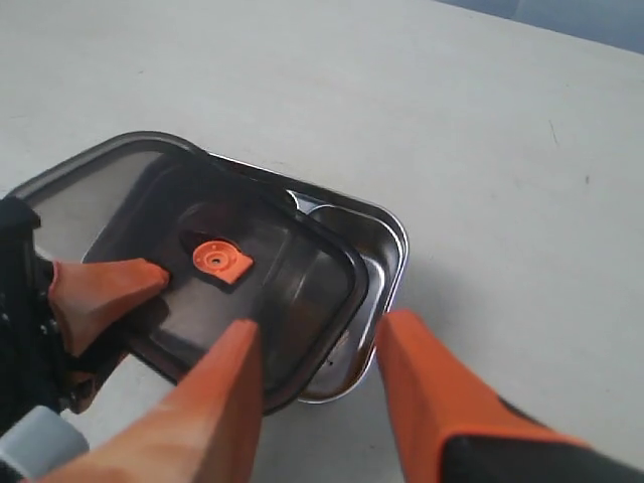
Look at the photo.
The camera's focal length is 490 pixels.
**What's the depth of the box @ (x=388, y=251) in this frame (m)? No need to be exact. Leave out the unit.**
0.39

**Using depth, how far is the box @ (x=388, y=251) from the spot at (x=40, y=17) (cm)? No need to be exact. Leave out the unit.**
54

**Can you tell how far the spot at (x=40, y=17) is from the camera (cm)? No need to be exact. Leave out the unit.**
62

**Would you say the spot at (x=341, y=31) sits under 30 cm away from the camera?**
No

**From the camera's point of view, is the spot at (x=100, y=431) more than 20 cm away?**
Yes

